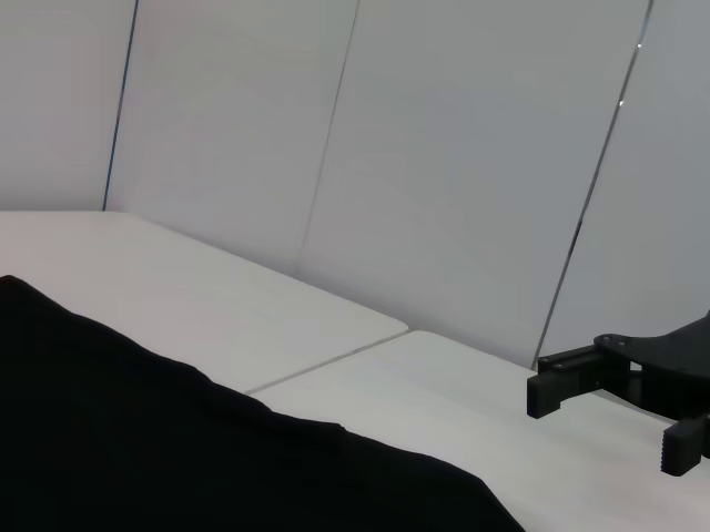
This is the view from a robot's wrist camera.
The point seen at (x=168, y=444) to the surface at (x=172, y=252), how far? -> 57 cm
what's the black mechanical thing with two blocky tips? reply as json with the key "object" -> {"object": "robot gripper"}
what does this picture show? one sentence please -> a large black shape, maybe dark fabric, lies across a white surface in front of pale panels, with a black gripper poking in from the right.
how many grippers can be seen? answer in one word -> one
